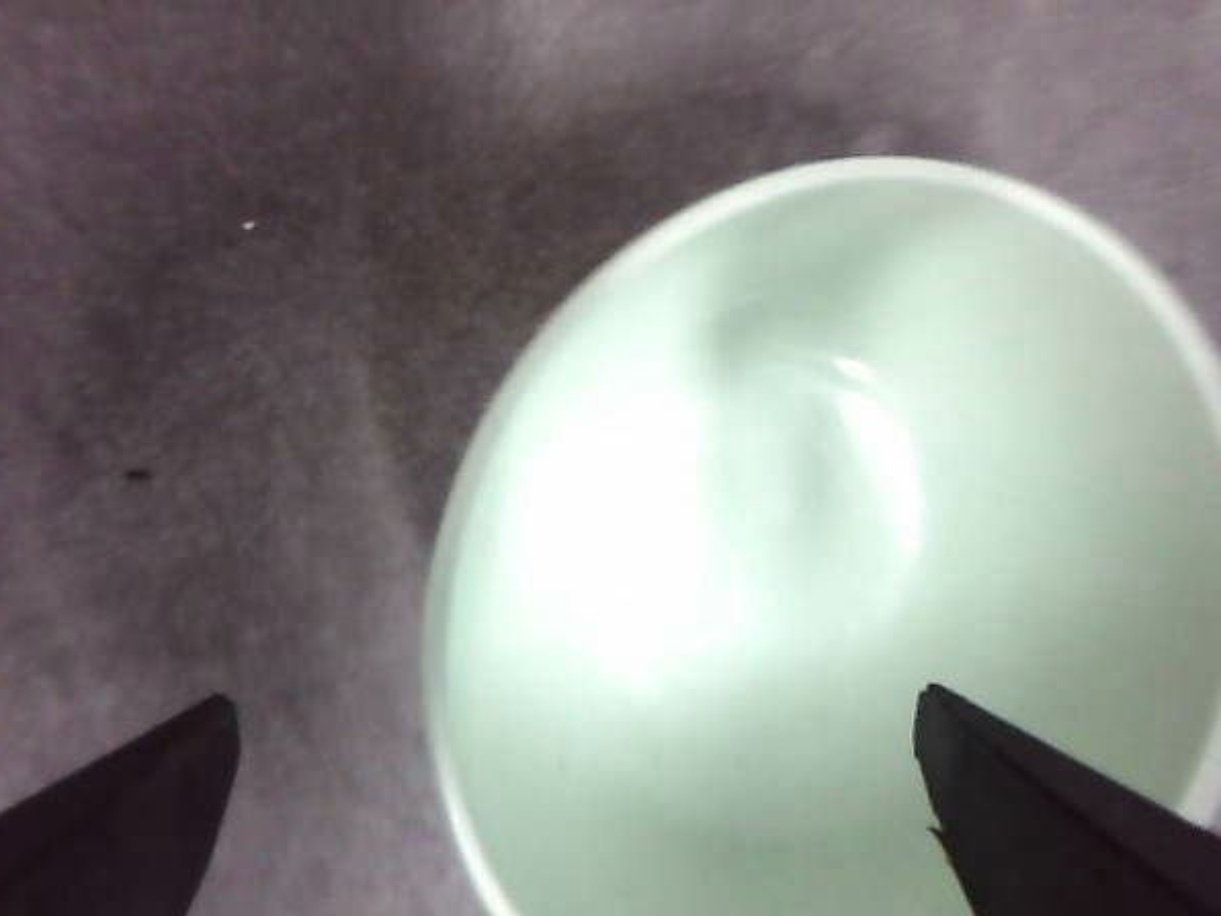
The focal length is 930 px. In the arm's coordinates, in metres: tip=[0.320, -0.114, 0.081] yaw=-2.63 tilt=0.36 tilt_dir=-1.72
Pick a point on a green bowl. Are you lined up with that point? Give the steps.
Green bowl: at (863, 439)
Spot straight below the gripper: (539, 652)
Gap right in the image ~ 0.073 m
Gap up in the image ~ 0.035 m
Image right, in the arm's axes = (cos(yaw), sin(yaw)) = (cos(-2.63), sin(-2.63)) = (-0.872, -0.490)
Image up, in the arm's axes = (-sin(yaw), cos(yaw)) = (0.490, -0.872)
Move = gap right * image right + gap up * image up = 0.073 * (-0.872, -0.490) + 0.035 * (0.490, -0.872) = (-0.047, -0.066) m
New position = tip + move = (0.320, -0.114) + (-0.047, -0.066) = (0.273, -0.180) m
Distance to move = sqrt((-0.047)**2 + (-0.066)**2) = 0.081 m
Lined up (within 0.02 m)? 0.081 >= 0.02, so no
